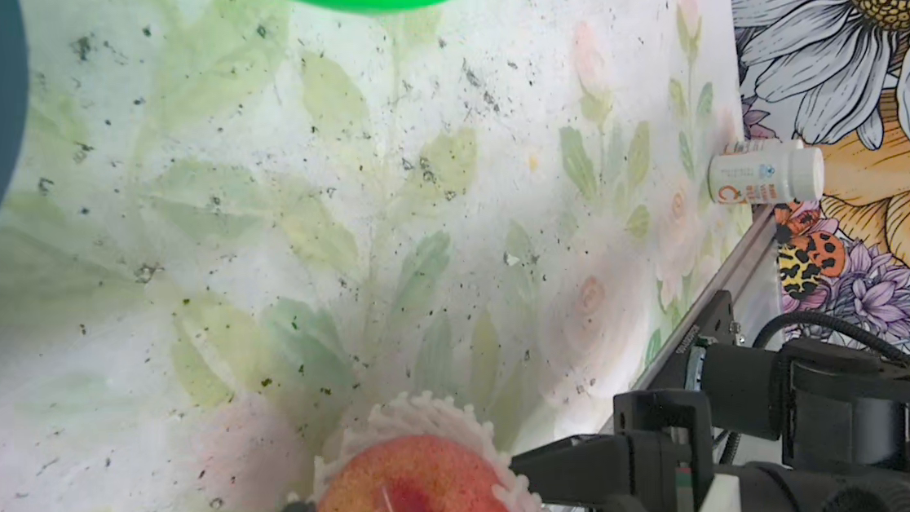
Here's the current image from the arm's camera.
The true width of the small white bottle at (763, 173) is 5.3 cm.
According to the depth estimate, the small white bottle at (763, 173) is 46.1 cm from the camera.
